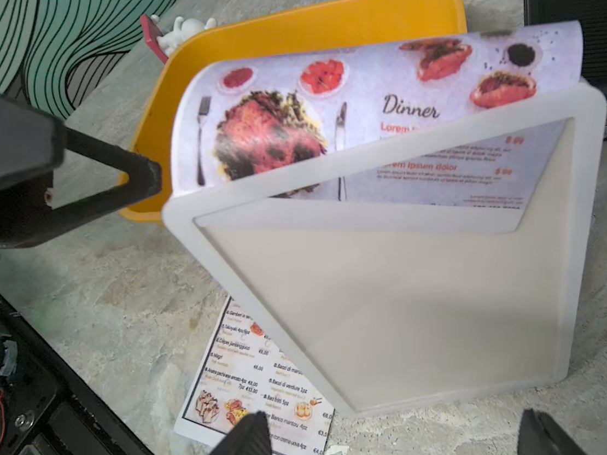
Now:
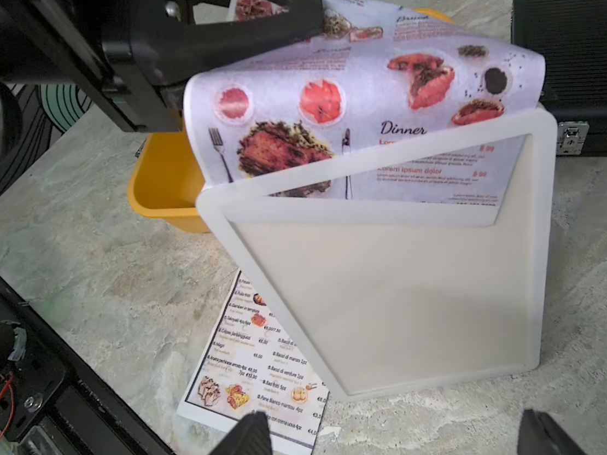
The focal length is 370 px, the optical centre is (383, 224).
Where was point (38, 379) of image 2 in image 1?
[29, 395]
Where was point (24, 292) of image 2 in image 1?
[15, 302]
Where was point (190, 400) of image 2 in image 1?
[187, 416]
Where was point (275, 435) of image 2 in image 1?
[277, 453]
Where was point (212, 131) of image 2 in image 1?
moved
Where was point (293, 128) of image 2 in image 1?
moved
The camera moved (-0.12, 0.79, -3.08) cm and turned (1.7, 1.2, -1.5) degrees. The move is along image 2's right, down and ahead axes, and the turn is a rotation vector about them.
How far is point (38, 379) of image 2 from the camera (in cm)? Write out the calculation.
Match in image 1: (29, 395)
Lens distortion: small, but non-square pixels can throw off triangulation
Depth by eye: about 37.0 cm
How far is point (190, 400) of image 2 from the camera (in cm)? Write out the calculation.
Match in image 1: (187, 416)
Lens distortion: small, but non-square pixels can throw off triangulation
Depth by eye: about 34.1 cm
